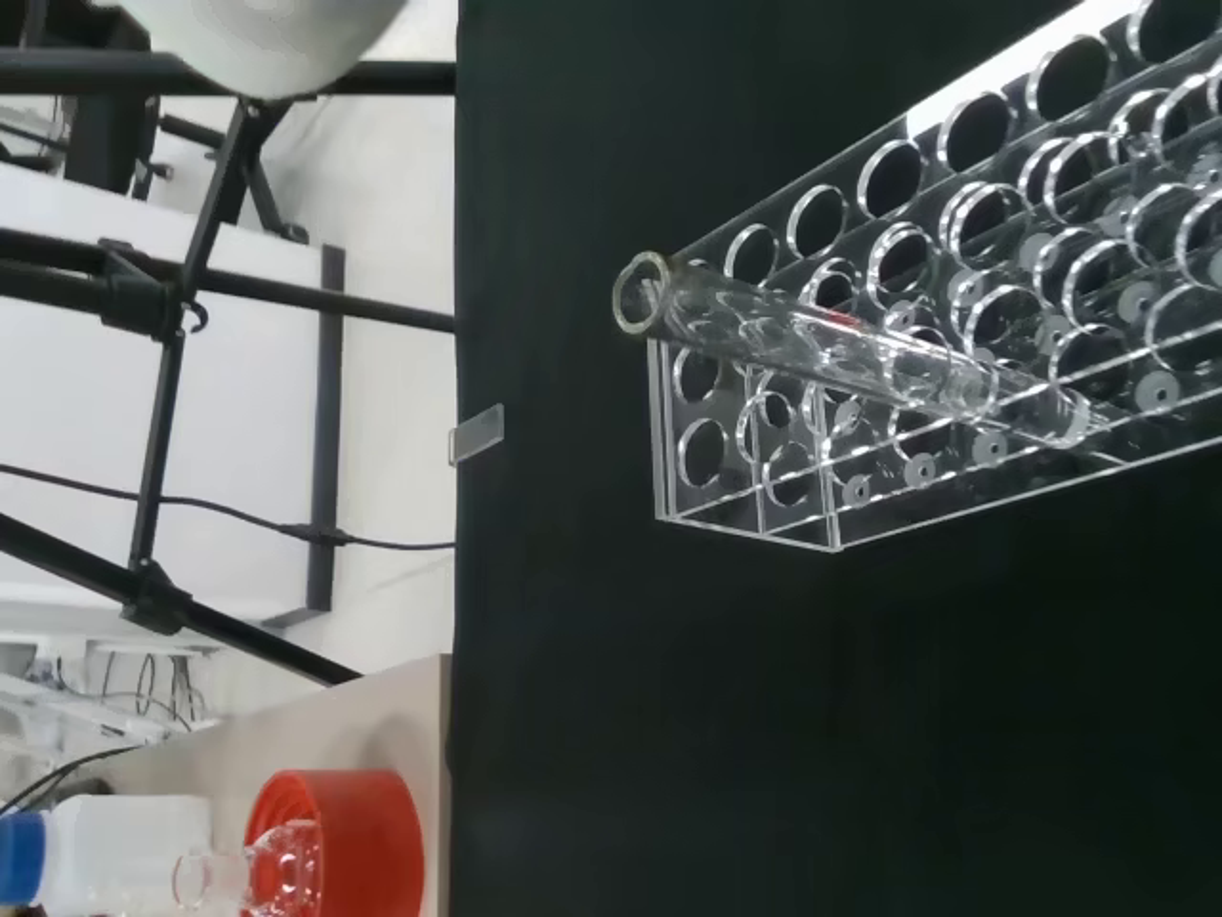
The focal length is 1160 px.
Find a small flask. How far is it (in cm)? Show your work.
Position in the image: (316, 851)
Edges: (174, 869), (319, 869)
Apparent size = 319 - 174 = 145 px
Real size ~ 6.0 cm
Depth = focal length * real size / apparent size = 1160 * 6.0 / 145 = 48.0 cm
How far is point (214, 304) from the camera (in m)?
2.328
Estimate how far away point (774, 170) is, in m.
0.419
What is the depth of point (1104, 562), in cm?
29.6
